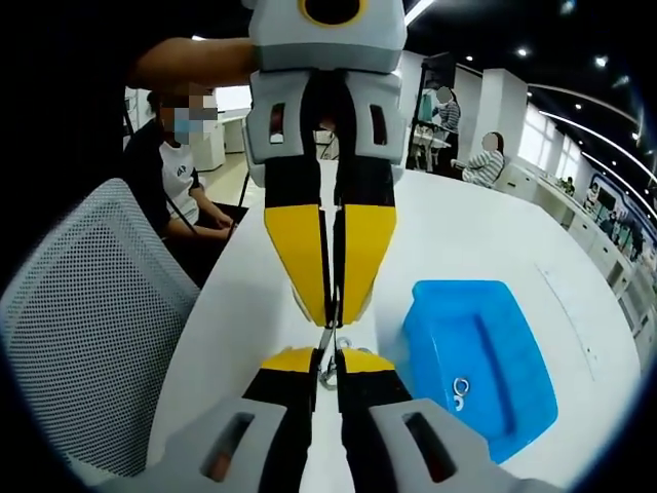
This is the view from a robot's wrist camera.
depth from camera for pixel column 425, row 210 41.7 cm
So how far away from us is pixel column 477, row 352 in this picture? 16.8 cm
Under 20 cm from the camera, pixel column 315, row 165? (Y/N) Y
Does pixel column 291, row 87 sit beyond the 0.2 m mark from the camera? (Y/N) N
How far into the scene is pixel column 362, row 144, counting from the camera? 8.5 cm
